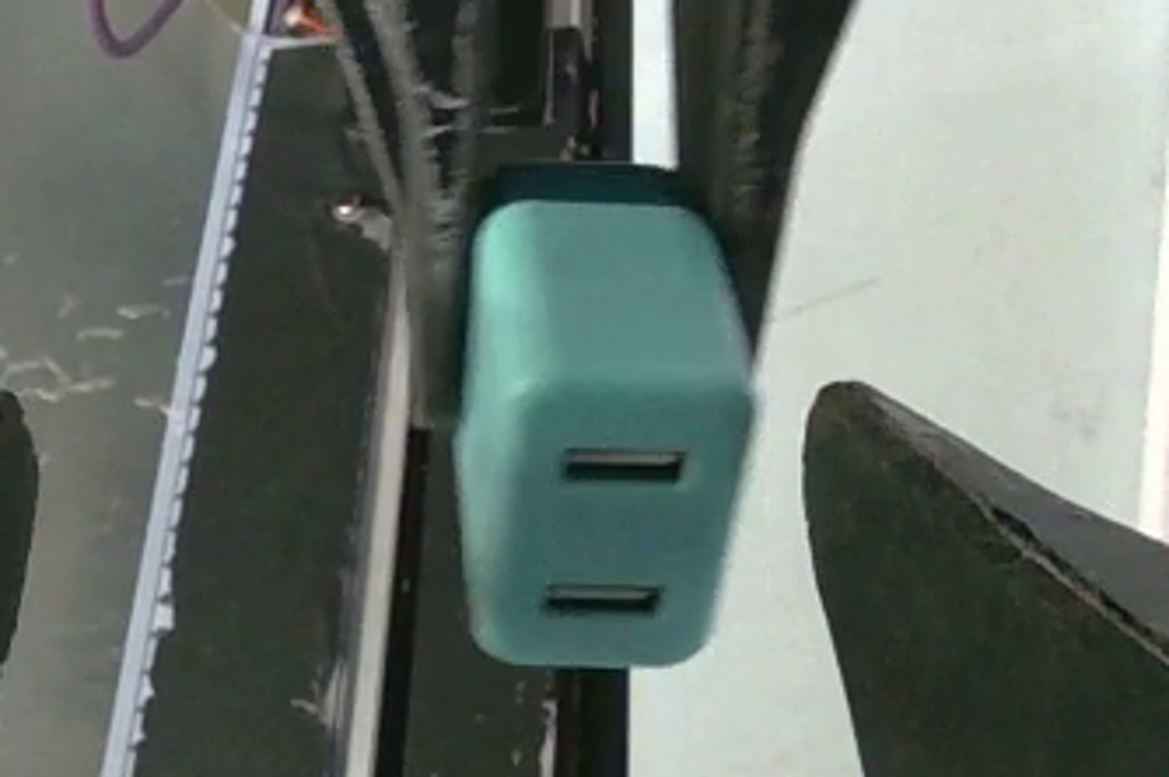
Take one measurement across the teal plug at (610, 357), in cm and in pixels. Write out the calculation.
Actual span ~ 5.4 cm
Edge pixels: (585, 665), (626, 170)
Span in the image = sqrt((626 - 585)**2 + (665 - 170)**2) = 497 px
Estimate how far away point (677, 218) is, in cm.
16.7
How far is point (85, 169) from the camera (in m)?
0.56
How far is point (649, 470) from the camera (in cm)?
14.9
